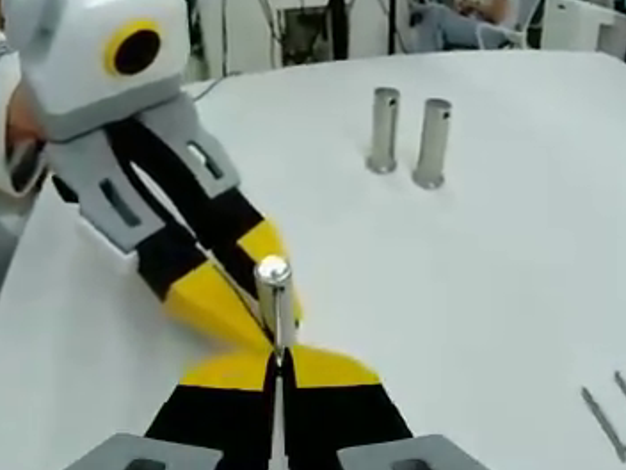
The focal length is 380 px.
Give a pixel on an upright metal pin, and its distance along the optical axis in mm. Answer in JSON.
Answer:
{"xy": [272, 296], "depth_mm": 134}

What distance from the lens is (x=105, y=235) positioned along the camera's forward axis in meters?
0.134

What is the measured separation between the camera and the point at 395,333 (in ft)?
0.607

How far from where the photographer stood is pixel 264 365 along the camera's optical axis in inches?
4.09

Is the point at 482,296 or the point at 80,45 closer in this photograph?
the point at 80,45

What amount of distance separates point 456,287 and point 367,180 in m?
0.116

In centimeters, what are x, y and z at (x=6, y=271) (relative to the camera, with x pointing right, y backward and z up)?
(-22.8, -21.6, -3.7)

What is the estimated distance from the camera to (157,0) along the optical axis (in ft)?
0.379

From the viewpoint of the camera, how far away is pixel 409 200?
0.874ft

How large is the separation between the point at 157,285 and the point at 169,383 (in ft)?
0.188

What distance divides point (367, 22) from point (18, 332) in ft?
6.738

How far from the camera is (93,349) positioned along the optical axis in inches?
6.75

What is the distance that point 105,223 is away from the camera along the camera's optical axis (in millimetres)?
135

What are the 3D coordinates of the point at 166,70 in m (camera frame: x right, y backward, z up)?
(-0.064, -0.146, 0.072)

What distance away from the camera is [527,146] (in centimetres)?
32.2

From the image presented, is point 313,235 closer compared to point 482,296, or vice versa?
point 482,296

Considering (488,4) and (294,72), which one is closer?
(294,72)

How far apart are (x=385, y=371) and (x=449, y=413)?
0.125 ft
